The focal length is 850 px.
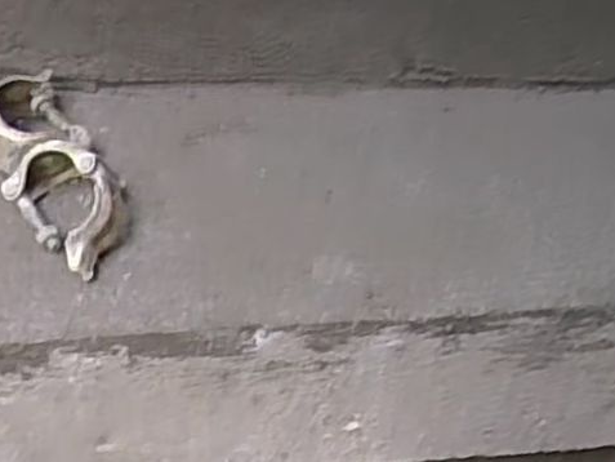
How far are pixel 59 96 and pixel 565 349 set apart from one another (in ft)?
1.567

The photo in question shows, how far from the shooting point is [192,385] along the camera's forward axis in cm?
66.9

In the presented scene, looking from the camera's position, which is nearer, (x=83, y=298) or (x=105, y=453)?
(x=83, y=298)

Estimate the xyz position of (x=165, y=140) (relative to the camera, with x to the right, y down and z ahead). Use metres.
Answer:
(-0.121, -0.077, 0.725)

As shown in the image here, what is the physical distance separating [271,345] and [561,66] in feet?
1.268

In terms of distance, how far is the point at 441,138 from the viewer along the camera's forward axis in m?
0.765

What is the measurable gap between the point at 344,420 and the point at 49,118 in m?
0.354

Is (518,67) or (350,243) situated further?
(518,67)

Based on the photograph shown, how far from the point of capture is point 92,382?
0.650 meters

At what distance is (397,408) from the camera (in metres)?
0.722

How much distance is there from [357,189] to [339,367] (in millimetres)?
151

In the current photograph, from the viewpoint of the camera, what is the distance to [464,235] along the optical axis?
0.703 m

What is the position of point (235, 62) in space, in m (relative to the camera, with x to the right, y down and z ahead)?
(-0.064, -0.148, 0.751)

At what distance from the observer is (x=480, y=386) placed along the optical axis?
72.1 centimetres

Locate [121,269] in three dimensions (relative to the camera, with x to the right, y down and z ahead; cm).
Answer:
(-14.3, 2.9, 65.4)

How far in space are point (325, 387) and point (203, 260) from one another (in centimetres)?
14.4

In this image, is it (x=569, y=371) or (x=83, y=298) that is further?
(x=569, y=371)

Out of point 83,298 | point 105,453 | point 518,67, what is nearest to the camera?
point 83,298

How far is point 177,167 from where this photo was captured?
0.713 m

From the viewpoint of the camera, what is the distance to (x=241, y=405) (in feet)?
2.270

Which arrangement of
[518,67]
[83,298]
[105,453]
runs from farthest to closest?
1. [518,67]
2. [105,453]
3. [83,298]

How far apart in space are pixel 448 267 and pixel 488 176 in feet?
0.345

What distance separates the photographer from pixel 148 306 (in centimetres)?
63.7
